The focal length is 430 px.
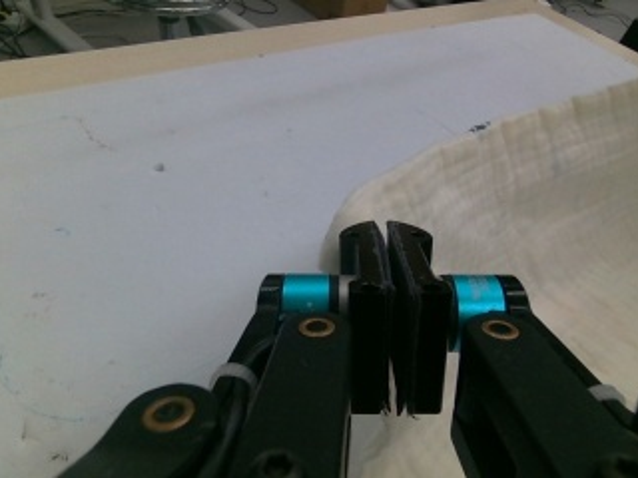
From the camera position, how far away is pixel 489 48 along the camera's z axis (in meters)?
0.427

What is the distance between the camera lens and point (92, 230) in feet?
0.670

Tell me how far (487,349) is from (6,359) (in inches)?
6.65

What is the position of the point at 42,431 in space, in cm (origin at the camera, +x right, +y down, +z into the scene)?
(-9.1, 6.4, 14.6)

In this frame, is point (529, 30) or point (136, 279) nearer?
point (136, 279)

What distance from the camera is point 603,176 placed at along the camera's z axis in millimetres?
230

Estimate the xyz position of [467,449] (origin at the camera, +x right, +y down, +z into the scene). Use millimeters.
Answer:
(26, 37, 74)

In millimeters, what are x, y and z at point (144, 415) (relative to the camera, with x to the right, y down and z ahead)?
(-23, 23, 58)

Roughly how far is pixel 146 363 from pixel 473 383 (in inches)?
5.28

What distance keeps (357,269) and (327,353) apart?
0.089 feet

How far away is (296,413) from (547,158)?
0.688 ft

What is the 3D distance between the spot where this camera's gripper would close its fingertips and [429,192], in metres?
0.078

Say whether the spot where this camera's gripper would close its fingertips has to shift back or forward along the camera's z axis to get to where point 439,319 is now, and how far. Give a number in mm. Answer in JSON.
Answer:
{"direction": "back", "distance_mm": 33}

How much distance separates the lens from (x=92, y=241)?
200mm

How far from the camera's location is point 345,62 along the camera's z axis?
0.354 metres

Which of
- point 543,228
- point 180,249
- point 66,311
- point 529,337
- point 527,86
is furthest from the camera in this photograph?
point 527,86

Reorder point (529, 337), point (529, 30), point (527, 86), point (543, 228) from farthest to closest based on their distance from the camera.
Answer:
point (529, 30), point (527, 86), point (543, 228), point (529, 337)

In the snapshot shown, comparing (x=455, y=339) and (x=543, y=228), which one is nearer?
(x=455, y=339)

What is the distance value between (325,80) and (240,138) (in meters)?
0.102

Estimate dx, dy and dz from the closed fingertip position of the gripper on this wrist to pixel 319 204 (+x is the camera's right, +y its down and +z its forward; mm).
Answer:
(-14, -27, 126)

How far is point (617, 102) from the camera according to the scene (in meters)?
0.220

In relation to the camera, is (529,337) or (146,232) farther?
(146,232)

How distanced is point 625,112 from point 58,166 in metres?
0.299

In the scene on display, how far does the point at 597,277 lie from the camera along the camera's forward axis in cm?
23.0

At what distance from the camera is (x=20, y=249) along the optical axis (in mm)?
191

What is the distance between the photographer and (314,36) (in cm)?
38.0

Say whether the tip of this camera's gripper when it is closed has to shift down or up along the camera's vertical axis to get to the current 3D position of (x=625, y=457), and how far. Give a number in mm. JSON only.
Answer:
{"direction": "down", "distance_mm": 17}
